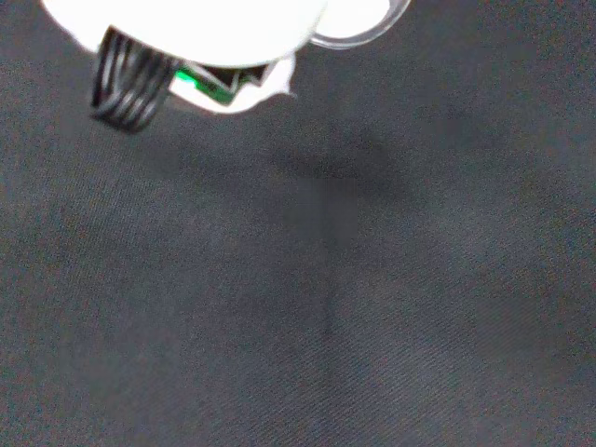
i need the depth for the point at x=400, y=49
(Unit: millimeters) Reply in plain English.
Measured from the camera, the point at x=400, y=49 is 198 millimeters away.

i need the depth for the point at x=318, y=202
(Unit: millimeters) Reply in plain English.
Measured from the camera, the point at x=318, y=202 is 157 millimeters away.

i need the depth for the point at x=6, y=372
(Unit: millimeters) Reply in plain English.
Measured from the camera, the point at x=6, y=372 is 121 millimeters away.

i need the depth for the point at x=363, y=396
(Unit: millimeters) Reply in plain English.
Measured from the camera, the point at x=363, y=396 is 131 millimeters away.

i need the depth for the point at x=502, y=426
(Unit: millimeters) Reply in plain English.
Measured from the camera, the point at x=502, y=426 is 132 millimeters away.

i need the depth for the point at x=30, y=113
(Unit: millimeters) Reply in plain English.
Measured from the camera, the point at x=30, y=113 is 158 millimeters away.

